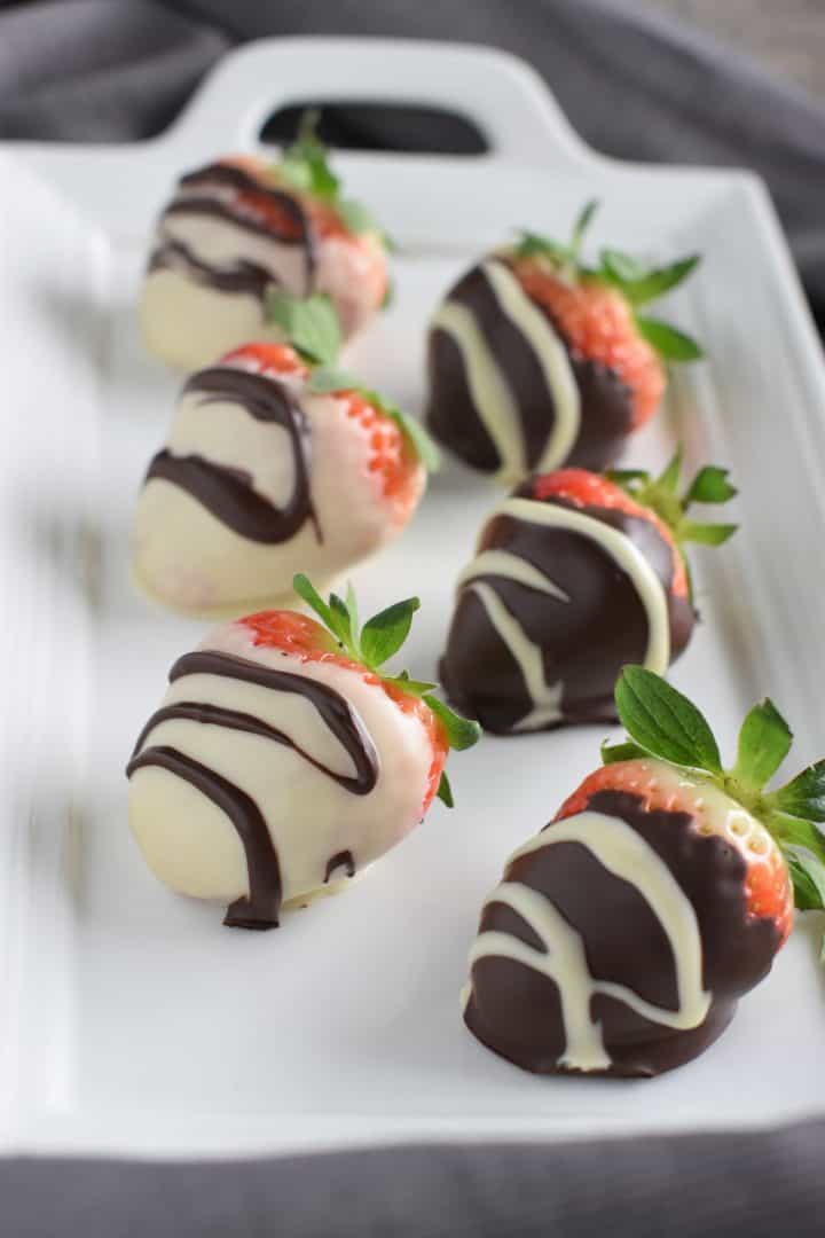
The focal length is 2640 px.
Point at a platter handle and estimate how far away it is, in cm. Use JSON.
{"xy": [375, 79], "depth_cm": 60.2}
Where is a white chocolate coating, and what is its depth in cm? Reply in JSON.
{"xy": [275, 778], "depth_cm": 39.8}
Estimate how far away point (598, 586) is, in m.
0.432
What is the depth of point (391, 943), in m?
0.414
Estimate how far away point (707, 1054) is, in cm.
39.6
